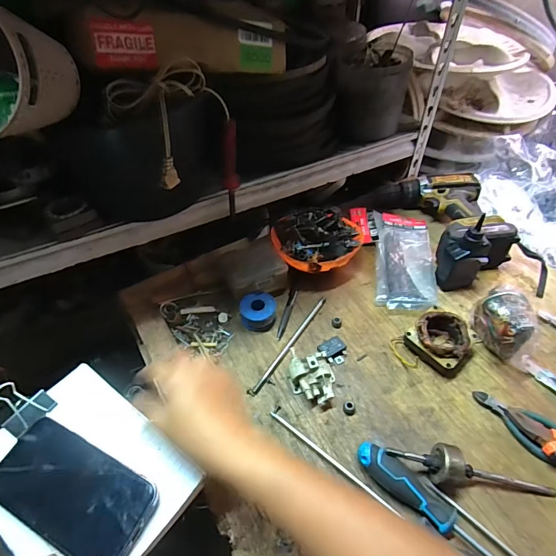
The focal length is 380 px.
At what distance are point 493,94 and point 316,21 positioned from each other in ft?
1.330

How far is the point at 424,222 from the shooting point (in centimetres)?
71.0

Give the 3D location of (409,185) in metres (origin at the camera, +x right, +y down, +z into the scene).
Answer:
(0.253, -0.178, 0.739)

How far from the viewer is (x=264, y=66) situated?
0.561m

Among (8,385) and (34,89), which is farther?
(8,385)

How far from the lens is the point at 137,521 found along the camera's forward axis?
343mm

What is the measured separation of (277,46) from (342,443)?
56.2cm

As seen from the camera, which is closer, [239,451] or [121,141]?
[239,451]

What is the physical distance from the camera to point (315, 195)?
83.3 centimetres

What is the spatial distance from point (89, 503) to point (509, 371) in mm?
524

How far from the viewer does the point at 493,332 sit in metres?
0.518

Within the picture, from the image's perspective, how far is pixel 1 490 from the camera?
1.215ft

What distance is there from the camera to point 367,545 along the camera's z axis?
10.76 inches

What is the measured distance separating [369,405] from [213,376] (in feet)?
0.751

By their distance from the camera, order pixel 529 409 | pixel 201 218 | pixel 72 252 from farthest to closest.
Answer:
pixel 201 218, pixel 72 252, pixel 529 409

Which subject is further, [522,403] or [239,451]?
[522,403]

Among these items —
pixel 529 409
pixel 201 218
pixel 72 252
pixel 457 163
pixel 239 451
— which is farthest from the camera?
pixel 457 163

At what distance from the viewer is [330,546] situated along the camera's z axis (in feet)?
0.923

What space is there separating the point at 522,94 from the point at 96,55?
867 mm

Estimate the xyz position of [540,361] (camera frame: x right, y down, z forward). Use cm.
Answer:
(36.5, 11.6, 53.3)

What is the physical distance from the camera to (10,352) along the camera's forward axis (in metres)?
0.645

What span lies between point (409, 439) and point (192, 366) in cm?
28.2

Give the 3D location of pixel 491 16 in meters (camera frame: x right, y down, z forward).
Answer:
(0.436, -0.532, 0.779)
